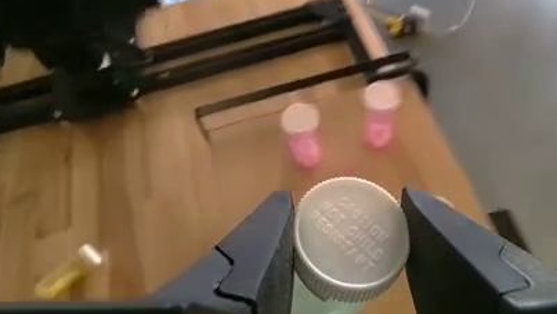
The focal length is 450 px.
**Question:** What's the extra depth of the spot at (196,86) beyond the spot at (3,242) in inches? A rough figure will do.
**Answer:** 3

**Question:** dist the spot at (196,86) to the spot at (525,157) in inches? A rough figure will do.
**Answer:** 47

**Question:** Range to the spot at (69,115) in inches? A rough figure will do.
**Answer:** 24

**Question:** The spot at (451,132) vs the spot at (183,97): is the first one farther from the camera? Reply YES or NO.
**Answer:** YES.

